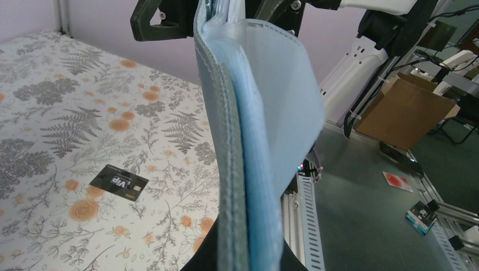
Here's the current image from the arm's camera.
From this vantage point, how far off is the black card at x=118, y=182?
Depth: 44.5 centimeters.
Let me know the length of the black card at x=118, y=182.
8.4 centimeters.
